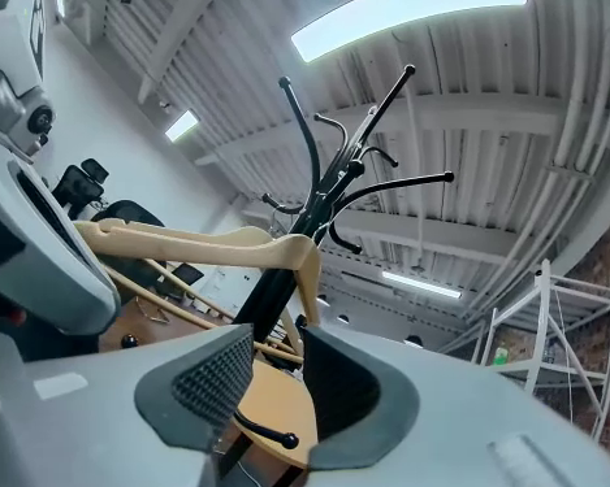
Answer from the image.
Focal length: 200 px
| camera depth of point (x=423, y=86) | 3.7 ft |
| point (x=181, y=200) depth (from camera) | 11.3 ft |
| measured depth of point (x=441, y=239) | 7.1 ft |
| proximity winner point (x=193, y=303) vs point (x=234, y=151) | Point (x=234, y=151) |
